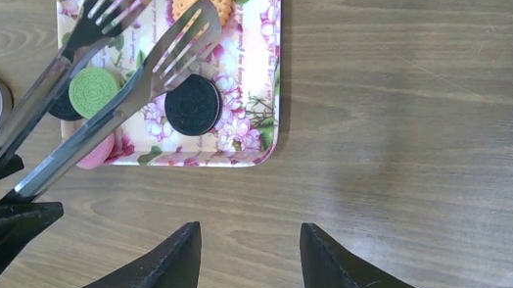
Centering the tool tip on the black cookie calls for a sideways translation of 4.2 centimetres left.
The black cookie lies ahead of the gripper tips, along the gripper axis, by 14.5 centimetres.
